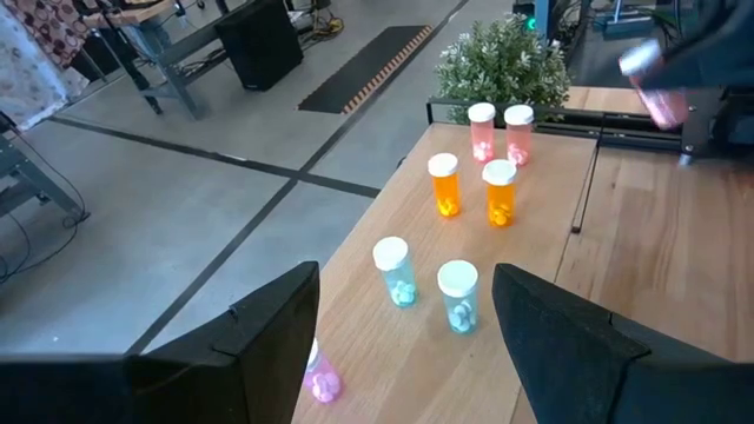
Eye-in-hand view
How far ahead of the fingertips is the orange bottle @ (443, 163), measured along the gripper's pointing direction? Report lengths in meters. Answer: 0.244 m
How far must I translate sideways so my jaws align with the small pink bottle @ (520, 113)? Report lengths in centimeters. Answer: Right 12.7 cm
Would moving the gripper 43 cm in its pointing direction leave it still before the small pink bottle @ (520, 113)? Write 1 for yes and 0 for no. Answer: 0
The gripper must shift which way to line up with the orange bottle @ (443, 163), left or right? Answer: Right
